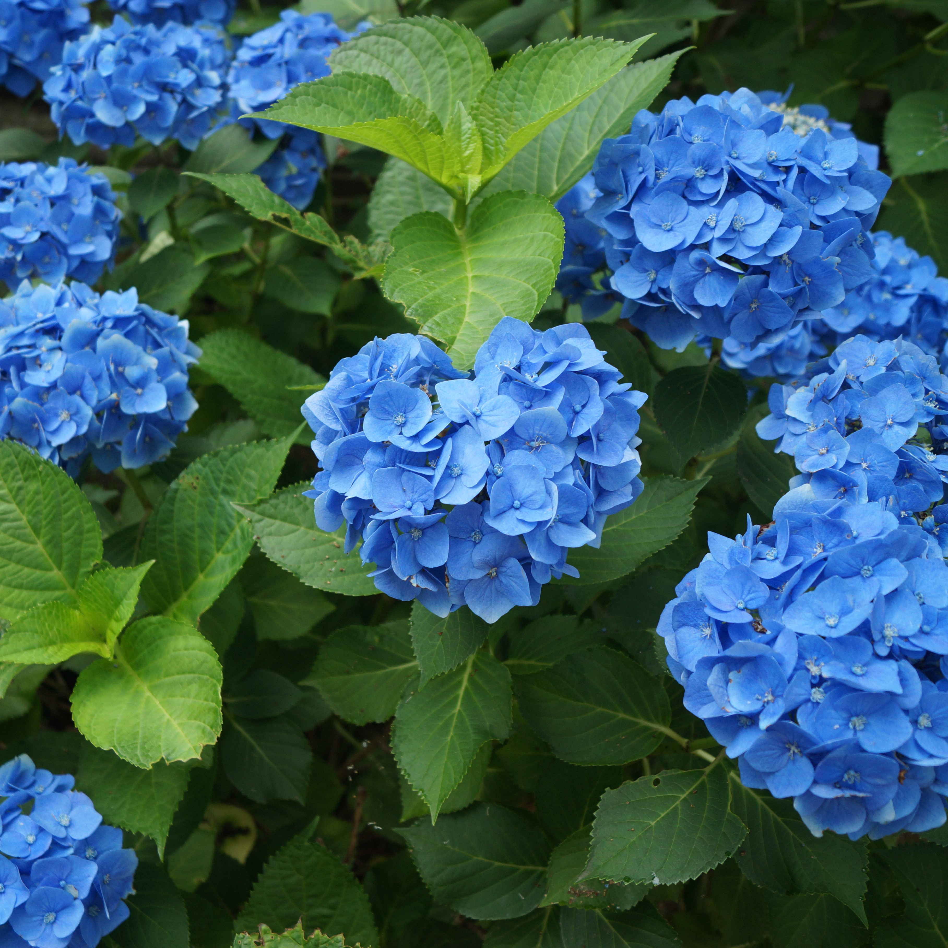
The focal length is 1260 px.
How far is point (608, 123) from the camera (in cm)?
68.9
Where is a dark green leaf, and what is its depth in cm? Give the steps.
Location: (596, 707)
Endpoints: (517, 694), (670, 718)
Span in the image = sqrt((670 - 517)^2 + (718 - 694)^2) = 155 px
Real span ≈ 8.0 cm
Distance = focal length * real span / span in the image = 1260 * 8.0 / 155 = 65.0 cm
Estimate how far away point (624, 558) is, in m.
0.627
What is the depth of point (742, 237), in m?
0.630
